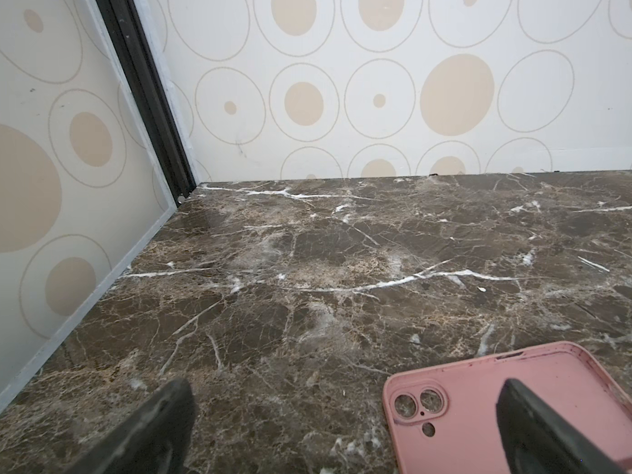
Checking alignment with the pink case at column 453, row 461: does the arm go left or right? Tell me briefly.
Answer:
My answer: right.
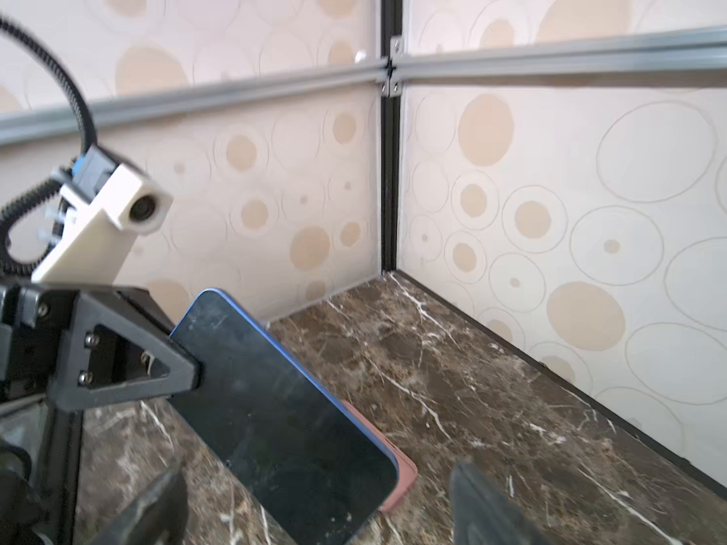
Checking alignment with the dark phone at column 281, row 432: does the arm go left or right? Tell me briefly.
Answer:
My answer: left.
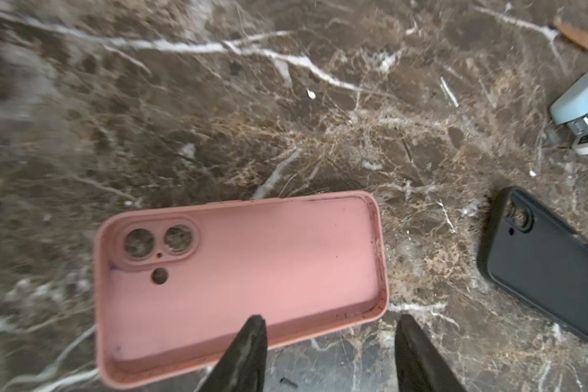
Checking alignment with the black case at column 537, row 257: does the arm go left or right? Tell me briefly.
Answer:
My answer: right.
